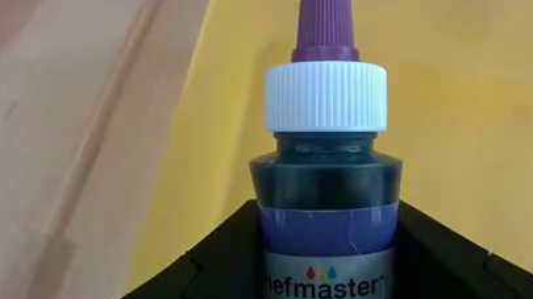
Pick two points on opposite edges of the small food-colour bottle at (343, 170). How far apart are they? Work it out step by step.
Actual span ≈ 3.1 cm
Edges: (252, 170), (400, 170)
Apparent span = 400 − 252 = 148 px
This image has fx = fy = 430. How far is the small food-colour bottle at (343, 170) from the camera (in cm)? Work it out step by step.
Depth = focal length × actual span / apparent span = 430 × 3.1 / 148 = 9.0 cm
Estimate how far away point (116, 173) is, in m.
0.176
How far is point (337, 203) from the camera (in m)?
0.082
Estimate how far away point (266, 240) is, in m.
0.088
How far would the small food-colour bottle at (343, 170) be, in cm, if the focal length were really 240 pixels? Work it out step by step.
Depth = focal length × actual span / apparent span = 240 × 3.1 / 148 = 5.0 cm
